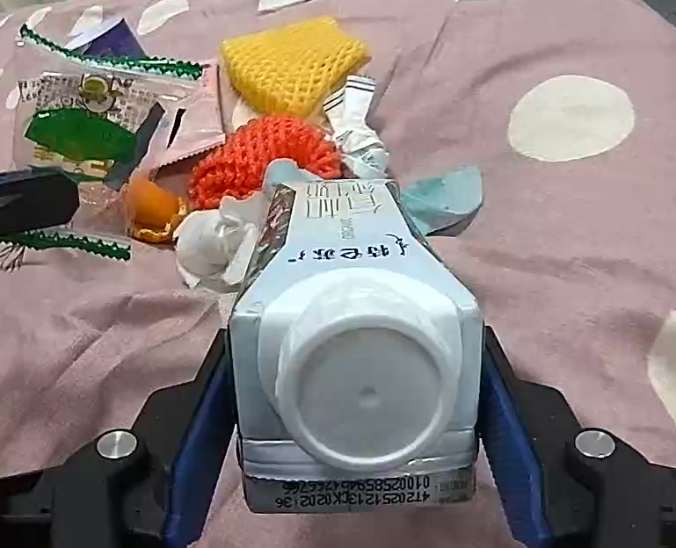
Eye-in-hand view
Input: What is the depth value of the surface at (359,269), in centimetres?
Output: 9.9 cm.
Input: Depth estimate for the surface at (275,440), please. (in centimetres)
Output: 9.5 cm.
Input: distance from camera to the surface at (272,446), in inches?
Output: 3.7 in.
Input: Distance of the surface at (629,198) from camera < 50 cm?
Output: Yep.
